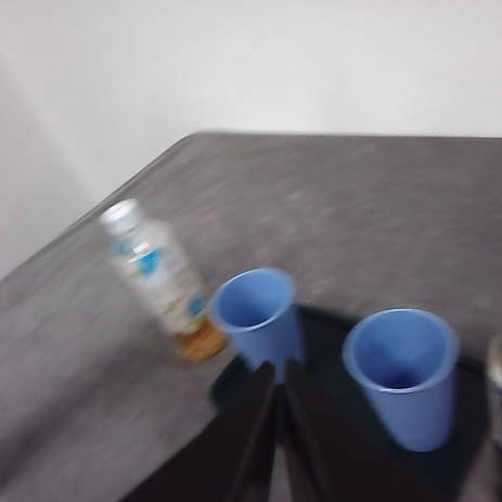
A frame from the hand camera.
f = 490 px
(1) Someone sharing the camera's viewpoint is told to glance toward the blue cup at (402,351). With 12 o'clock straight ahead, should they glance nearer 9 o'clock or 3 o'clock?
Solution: 3 o'clock
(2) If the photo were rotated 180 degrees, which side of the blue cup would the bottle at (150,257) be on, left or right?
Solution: right
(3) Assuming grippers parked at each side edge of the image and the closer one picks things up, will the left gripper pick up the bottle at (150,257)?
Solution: yes
